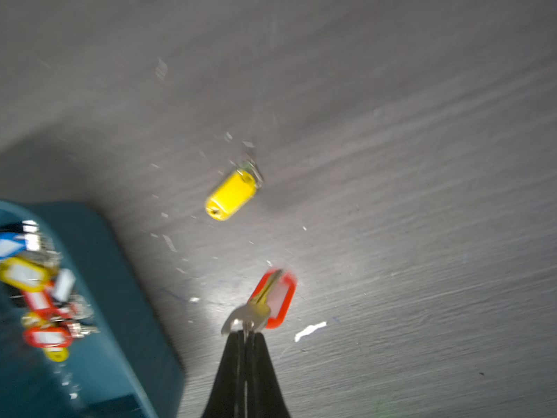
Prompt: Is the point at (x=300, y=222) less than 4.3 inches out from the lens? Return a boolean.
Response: False

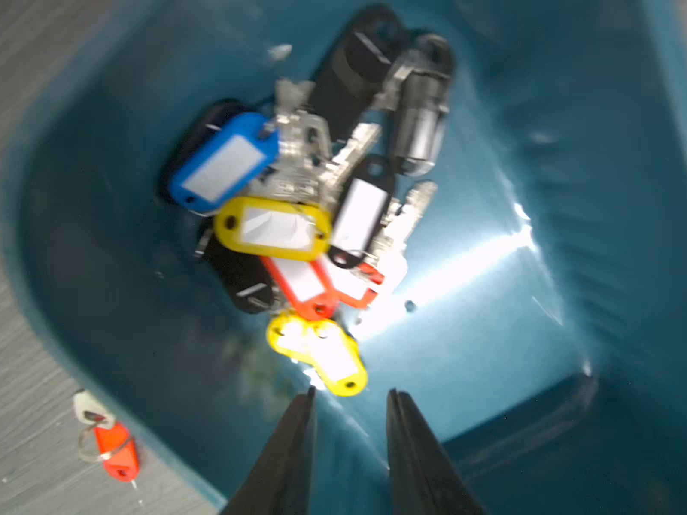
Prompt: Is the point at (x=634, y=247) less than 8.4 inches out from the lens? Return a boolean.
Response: True

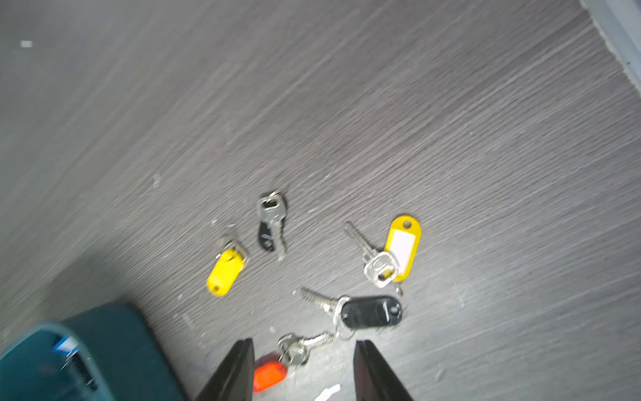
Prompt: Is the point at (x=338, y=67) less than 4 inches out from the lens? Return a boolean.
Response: False

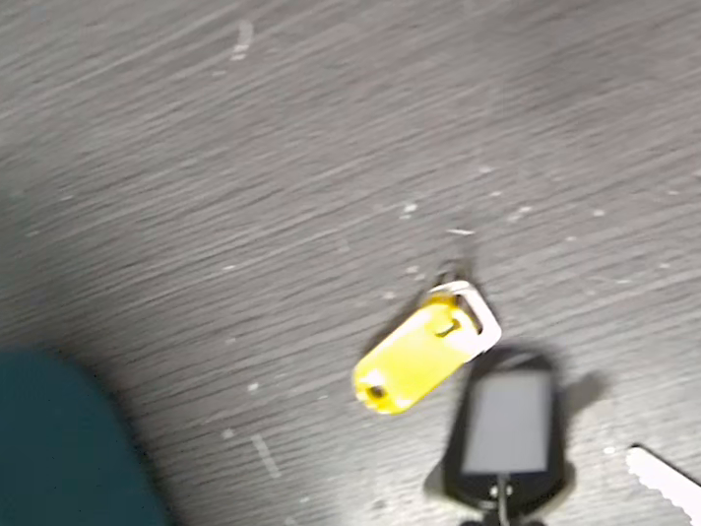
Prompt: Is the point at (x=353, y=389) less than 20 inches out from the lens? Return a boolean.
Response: True

